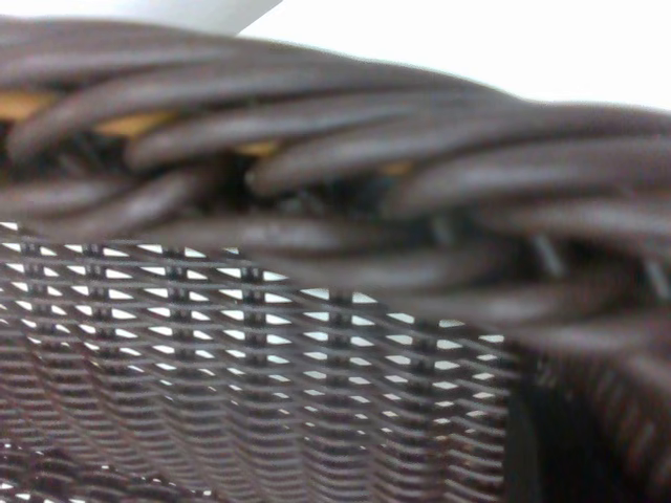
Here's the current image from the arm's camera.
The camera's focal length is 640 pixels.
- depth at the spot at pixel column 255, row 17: 0.44 m
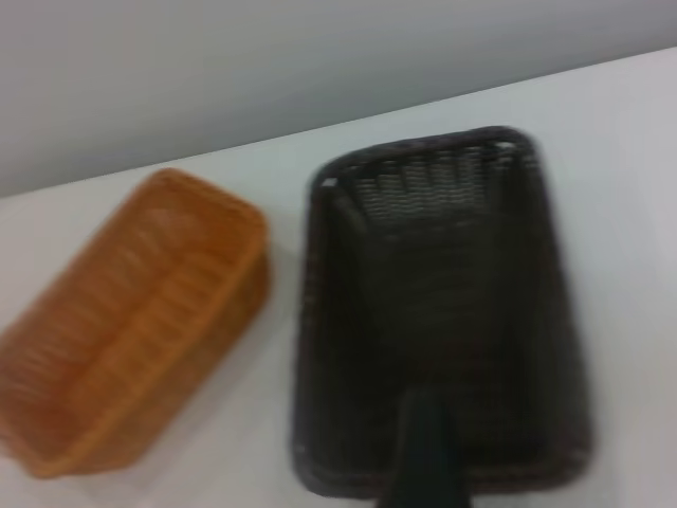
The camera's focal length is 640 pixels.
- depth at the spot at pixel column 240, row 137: 0.82 m
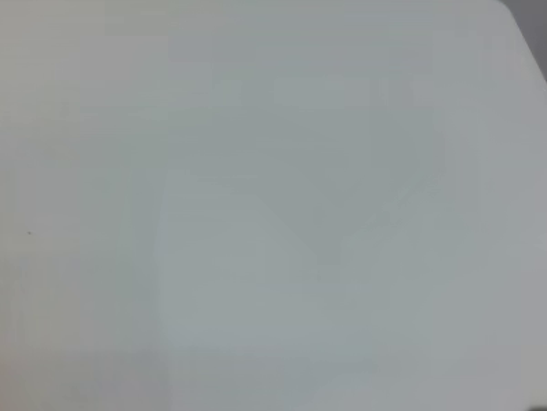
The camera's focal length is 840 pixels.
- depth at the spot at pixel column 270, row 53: 0.65 m
